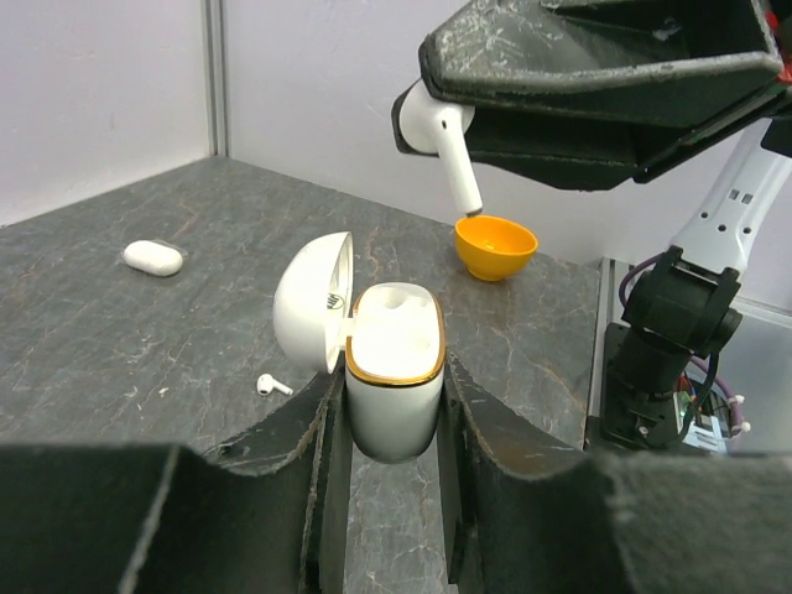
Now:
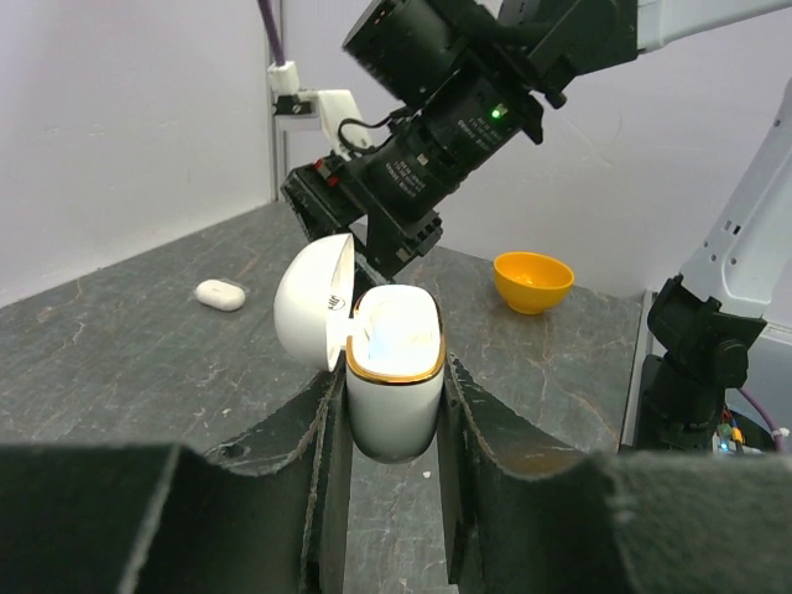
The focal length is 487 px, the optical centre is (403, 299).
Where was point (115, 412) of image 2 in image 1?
[26, 395]
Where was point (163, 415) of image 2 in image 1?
[88, 396]
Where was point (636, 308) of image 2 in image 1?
[595, 276]
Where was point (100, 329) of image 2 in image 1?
[6, 297]
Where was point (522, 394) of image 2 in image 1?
[488, 365]
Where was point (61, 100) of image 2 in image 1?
out of view
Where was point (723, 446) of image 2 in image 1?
[682, 413]
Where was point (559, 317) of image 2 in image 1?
[521, 284]
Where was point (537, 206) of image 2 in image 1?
hidden
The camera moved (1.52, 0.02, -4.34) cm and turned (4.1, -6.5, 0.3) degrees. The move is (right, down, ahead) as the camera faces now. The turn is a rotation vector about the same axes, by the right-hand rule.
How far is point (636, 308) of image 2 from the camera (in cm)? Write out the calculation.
Match in image 1: (595, 276)
Lens distortion: small
With the camera's turn undone = (595, 276) rotated by (-4.1, 6.5, -0.3) degrees = (662, 309)
Parallax in x = 662 - 636 = 26 px
Pixels from centre = 662 - 403 = 259 px
Depth = (focal length * move right - pixels from centre * move ahead) / parallax = (487 * 1.52 - 259 * (-4.34)) / 26 = (740.24 - (-1124.06)) / 26 = 1864.3 / 26 = 71.7 cm
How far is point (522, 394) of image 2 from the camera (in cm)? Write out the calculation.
Match in image 1: (488, 365)
Lens distortion: small
With the camera's turn undone = (488, 365) rotated by (-4.1, 6.5, -0.3) degrees = (548, 403)
Parallax in x = 548 - 522 = 26 px
Pixels from centre = 548 - 403 = 145 px
Depth = (focal length * move right - pixels from centre * move ahead) / parallax = (487 * 1.52 - 145 * (-4.34)) / 26 = (740.24 - (-629.3)) / 26 = 1369.54 / 26 = 52.7 cm
